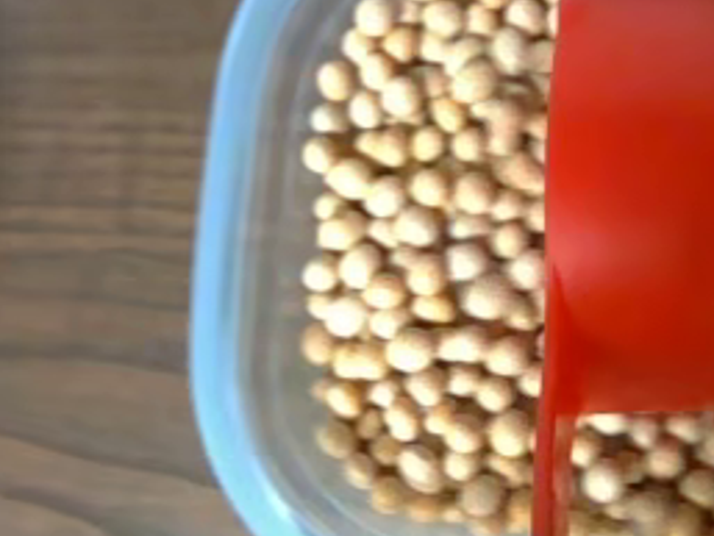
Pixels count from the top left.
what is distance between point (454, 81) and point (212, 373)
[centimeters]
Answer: Close to 6.0 centimeters.
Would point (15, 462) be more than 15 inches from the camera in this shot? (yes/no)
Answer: No.
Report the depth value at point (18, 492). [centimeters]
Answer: The camera is 24.3 centimeters from point (18, 492).
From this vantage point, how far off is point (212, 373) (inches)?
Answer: 5.6 inches from the camera.
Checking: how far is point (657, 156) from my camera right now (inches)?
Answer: That's 4.0 inches.
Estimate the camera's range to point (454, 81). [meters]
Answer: It's about 0.150 meters away.
